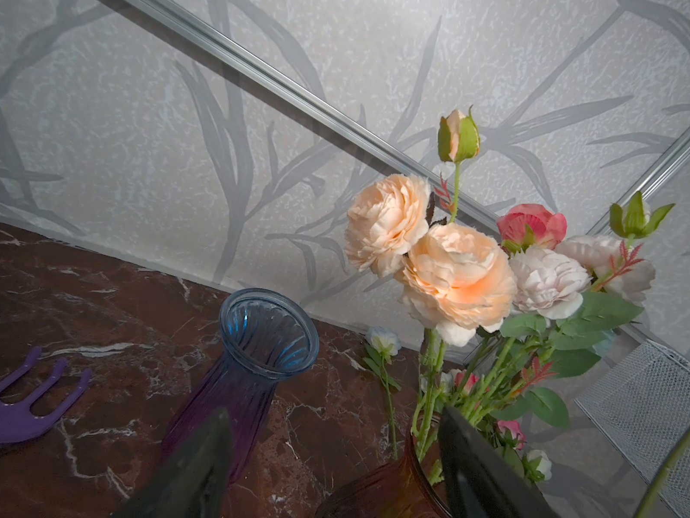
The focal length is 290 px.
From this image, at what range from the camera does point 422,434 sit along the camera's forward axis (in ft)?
0.859

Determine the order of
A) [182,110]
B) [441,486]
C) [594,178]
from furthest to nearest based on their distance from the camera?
[594,178]
[182,110]
[441,486]

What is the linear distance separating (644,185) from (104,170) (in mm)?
1151

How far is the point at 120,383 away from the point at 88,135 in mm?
367

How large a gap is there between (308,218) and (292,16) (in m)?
0.316

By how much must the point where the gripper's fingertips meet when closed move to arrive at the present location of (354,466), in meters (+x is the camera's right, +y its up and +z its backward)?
(0.018, -0.260, -0.368)

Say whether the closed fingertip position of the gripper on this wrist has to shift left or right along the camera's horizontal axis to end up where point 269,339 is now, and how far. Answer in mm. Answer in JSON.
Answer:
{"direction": "left", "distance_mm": 81}

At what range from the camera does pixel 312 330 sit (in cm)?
30.6

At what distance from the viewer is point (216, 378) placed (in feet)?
0.925

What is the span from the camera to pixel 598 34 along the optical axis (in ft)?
1.782

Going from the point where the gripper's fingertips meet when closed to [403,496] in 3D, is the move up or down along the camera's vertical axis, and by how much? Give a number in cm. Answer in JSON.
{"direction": "down", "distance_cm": 15.9}

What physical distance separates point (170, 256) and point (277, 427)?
0.376 meters

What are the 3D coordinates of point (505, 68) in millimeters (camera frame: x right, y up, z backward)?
(292, 326, -541)

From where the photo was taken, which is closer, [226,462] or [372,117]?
[226,462]

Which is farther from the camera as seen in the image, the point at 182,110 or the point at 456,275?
the point at 182,110

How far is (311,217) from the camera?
23.99 inches

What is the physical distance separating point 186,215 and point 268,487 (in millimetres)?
447

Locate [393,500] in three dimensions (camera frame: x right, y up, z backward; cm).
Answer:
(4.6, -22.0, -28.5)

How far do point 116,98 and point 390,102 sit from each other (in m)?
0.447

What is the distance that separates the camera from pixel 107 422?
0.332 meters

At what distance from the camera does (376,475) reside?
0.319 meters

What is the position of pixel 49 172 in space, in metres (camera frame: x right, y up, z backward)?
(-0.489, 0.135, -0.458)

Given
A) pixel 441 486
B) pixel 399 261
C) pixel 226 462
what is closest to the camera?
pixel 226 462

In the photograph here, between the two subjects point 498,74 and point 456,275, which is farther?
point 498,74

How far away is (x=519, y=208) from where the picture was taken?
0.374m

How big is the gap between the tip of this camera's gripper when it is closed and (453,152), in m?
0.162

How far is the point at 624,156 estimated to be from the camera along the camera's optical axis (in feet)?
2.259
